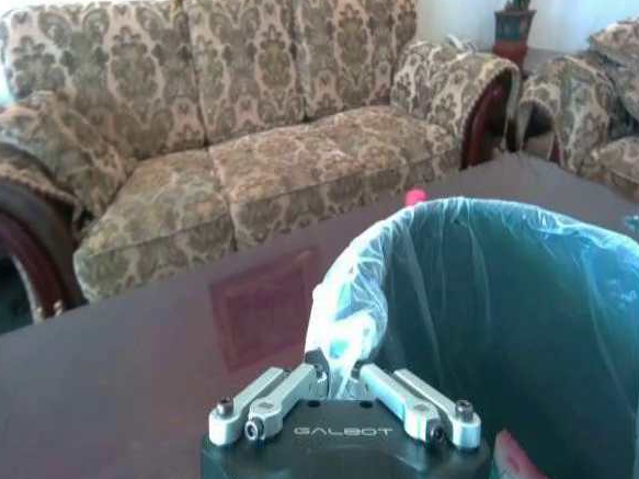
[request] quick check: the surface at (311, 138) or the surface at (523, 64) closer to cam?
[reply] surface at (311, 138)
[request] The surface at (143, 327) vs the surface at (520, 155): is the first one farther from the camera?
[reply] no
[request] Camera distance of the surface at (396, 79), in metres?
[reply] 2.07
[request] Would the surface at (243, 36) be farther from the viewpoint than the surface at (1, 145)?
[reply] yes
